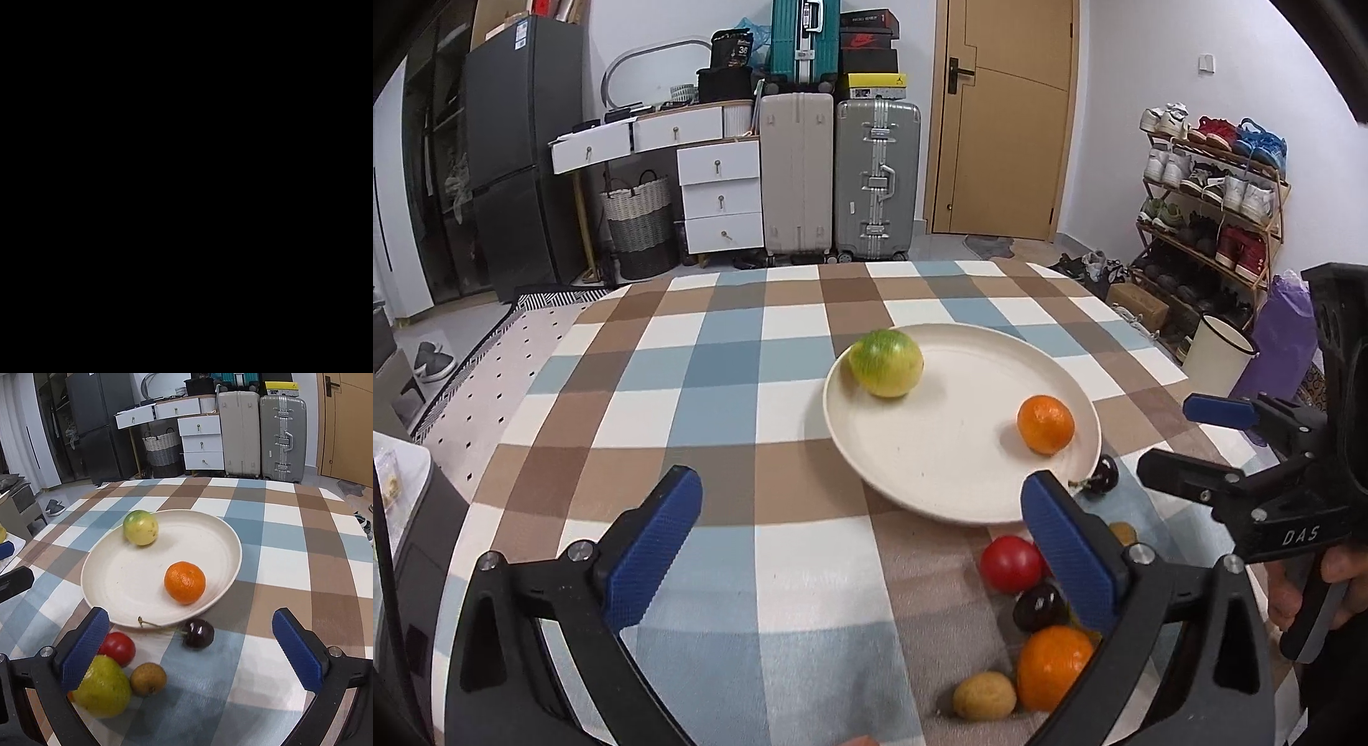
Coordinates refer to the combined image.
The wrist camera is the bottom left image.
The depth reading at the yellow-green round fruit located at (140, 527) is 258 mm.
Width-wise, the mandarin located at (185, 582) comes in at 43 mm.
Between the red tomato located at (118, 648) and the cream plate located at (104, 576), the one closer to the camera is the red tomato.
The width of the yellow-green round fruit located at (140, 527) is 49 mm.
